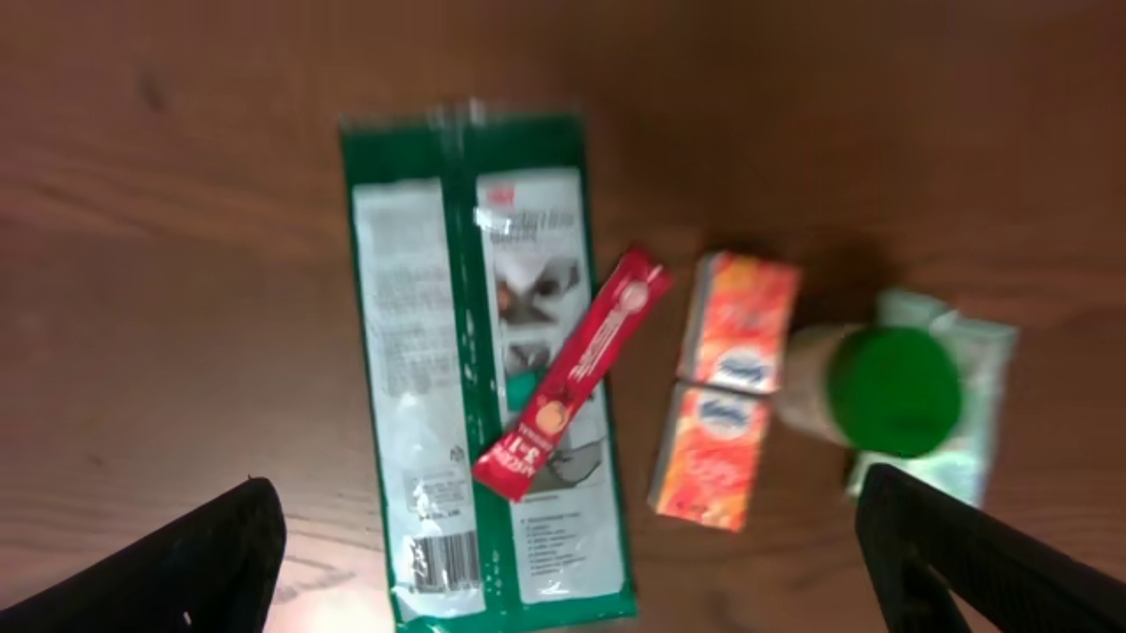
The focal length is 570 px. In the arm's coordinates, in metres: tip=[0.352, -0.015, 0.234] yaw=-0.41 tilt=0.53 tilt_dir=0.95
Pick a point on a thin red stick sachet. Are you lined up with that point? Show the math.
Thin red stick sachet: pixel (572, 373)
Where the gripper would land: (510, 410)
Offset right in the image ~ 0.034 m
Offset up in the image ~ 0.021 m
Image right, in the arm's axes = (cos(yaw), sin(yaw)) = (cos(-0.41), sin(-0.41)) = (0.917, -0.399)
Image up, in the arm's axes = (-sin(yaw), cos(yaw)) = (0.399, 0.917)
Move = offset right * image right + offset up * image up = 0.034 * (0.917, -0.399) + 0.021 * (0.399, 0.917) = (0.040, 0.006) m
Target = tip + move = (0.352, -0.015) + (0.040, 0.006) = (0.392, -0.009) m
Distance to move = sqrt(0.040**2 + 0.006**2) = 0.040 m
Lined up (within 0.02 m)? 0.040 >= 0.02, so no
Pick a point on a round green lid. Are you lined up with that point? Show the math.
Round green lid: pixel (889, 391)
Where the gripper would land: (510, 410)
Offset right in the image ~ 0.181 m
Offset up in the image ~ 0.014 m
Image right, in the arm's axes = (cos(yaw), sin(yaw)) = (cos(-0.41), sin(-0.41)) = (0.917, -0.399)
Image up, in the arm's axes = (-sin(yaw), cos(yaw)) = (0.399, 0.917)
Move = offset right * image right + offset up * image up = 0.181 * (0.917, -0.399) + 0.014 * (0.399, 0.917) = (0.172, -0.059) m
Target = tip + move = (0.352, -0.015) + (0.172, -0.059) = (0.524, -0.074) m
Distance to move = sqrt(0.172**2 + (-0.059)**2) = 0.182 m
Lined up (within 0.02 m)? 0.182 >= 0.02, so no
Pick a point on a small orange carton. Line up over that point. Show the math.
Small orange carton: pixel (711, 459)
Where the gripper would land: (510, 410)
Offset right in the image ~ 0.111 m
Offset up in the image ~ -0.026 m
Image right, in the arm's axes = (cos(yaw), sin(yaw)) = (cos(-0.41), sin(-0.41)) = (0.917, -0.399)
Image up, in the arm's axes = (-sin(yaw), cos(yaw)) = (0.399, 0.917)
Move = offset right * image right + offset up * image up = 0.111 * (0.917, -0.399) + (-0.026) * (0.399, 0.917) = (0.091, -0.068) m
Target = tip + move = (0.352, -0.015) + (0.091, -0.068) = (0.443, -0.083) m
Distance to move = sqrt(0.091**2 + (-0.068)**2) = 0.114 m
Lined up before moving (within 0.02 m)? 0.114 >= 0.02, so no
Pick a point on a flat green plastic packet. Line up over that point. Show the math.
Flat green plastic packet: pixel (461, 280)
Where the gripper would land: (510, 410)
Offset right in the image ~ -0.029 m
Offset up in the image ~ 0.074 m
Image right, in the arm's axes = (cos(yaw), sin(yaw)) = (cos(-0.41), sin(-0.41)) = (0.917, -0.399)
Image up, in the arm's axes = (-sin(yaw), cos(yaw)) = (0.399, 0.917)
Move = offset right * image right + offset up * image up = -0.029 * (0.917, -0.399) + 0.074 * (0.399, 0.917) = (0.003, 0.079) m
Target = tip + move = (0.352, -0.015) + (0.003, 0.079) = (0.355, 0.064) m
Distance to move = sqrt(0.003**2 + 0.079**2) = 0.079 m
Lined up before moving (within 0.02 m)? 0.079 >= 0.02, so no
